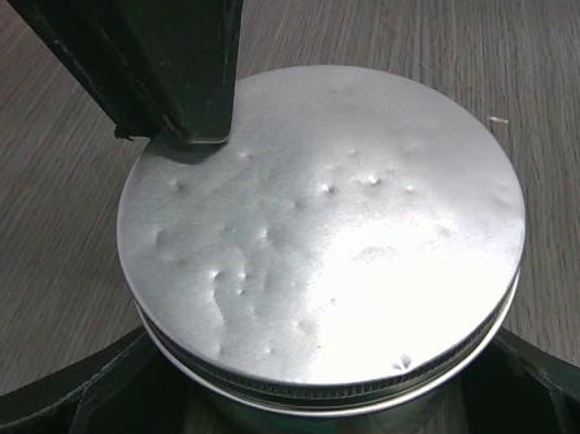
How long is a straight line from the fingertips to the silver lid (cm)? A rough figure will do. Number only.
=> 6
